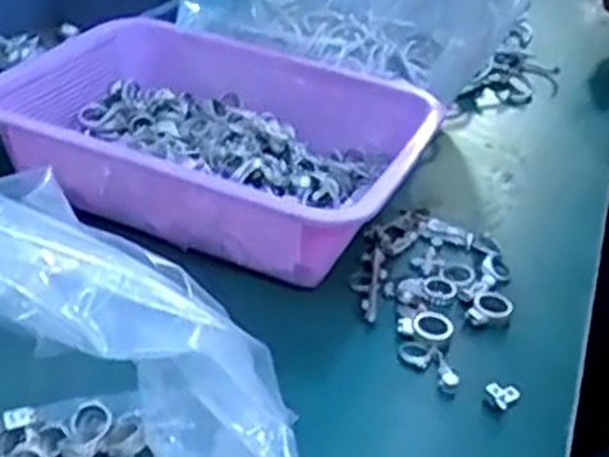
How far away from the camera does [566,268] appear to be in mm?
642

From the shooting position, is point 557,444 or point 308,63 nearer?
point 557,444

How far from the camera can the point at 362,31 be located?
0.783m

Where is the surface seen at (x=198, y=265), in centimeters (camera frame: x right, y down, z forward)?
(-7.5, 2.6, 60.1)

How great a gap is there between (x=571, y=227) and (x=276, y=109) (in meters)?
0.260

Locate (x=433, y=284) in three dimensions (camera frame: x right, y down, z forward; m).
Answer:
(0.088, 0.039, 0.585)

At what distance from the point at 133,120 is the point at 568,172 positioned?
0.377 metres

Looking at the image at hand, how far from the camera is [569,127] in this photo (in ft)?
2.689

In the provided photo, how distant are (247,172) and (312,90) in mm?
135

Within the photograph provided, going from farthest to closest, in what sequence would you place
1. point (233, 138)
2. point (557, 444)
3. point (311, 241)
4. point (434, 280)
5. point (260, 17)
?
point (260, 17) → point (233, 138) → point (434, 280) → point (311, 241) → point (557, 444)

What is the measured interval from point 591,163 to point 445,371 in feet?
1.135

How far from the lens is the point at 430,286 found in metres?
0.585

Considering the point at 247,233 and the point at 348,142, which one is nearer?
the point at 247,233

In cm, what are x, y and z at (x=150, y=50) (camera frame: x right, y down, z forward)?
(-13.3, -15.4, 73.1)

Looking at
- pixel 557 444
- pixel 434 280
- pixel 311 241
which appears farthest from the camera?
pixel 434 280

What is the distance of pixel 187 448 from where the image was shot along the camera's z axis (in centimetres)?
37.2

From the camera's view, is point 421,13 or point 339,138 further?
point 421,13

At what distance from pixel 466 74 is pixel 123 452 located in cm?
56.8

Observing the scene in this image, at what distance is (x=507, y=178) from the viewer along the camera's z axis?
731 millimetres

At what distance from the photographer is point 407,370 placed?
20.59 inches

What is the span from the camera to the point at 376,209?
0.531 metres

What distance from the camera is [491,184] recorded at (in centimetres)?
73.0

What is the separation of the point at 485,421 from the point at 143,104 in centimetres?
36.4
